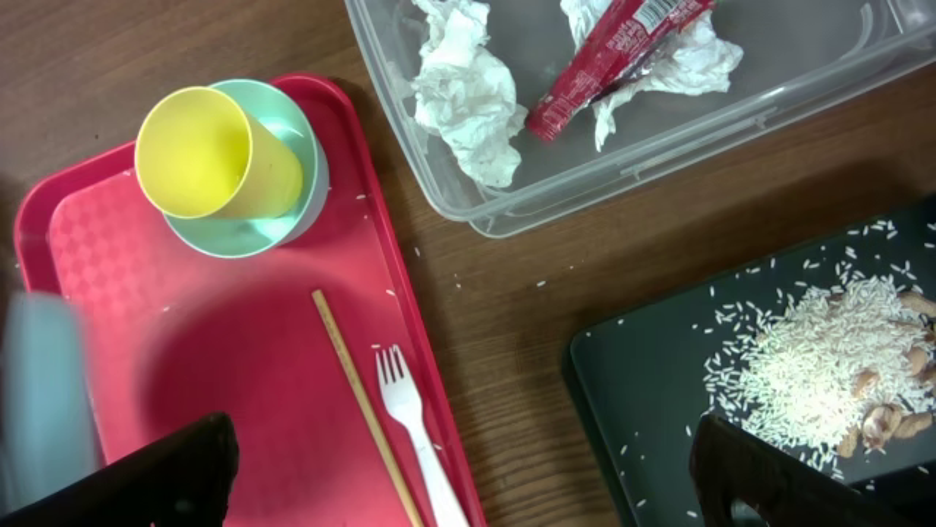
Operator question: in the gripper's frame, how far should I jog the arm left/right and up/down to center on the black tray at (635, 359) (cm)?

Shift 11.2 centimeters right and 11.7 centimeters down.

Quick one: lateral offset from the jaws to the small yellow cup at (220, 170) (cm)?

I'd say 16.3 centimeters left.

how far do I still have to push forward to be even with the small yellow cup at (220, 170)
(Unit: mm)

Looks like 237 millimeters.

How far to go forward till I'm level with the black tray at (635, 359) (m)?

About 0.187 meters along the axis.

